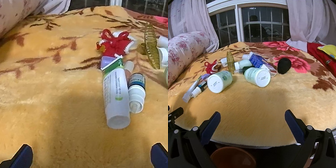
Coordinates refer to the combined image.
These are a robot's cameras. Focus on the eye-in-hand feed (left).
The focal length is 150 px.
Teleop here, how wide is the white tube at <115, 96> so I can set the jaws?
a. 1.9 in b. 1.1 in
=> b
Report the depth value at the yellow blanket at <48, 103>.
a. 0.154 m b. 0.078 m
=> a
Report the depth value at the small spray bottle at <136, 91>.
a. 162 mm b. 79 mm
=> a
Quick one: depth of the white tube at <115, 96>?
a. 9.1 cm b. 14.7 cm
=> b
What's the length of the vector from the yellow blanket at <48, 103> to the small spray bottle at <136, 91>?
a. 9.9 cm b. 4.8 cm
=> a
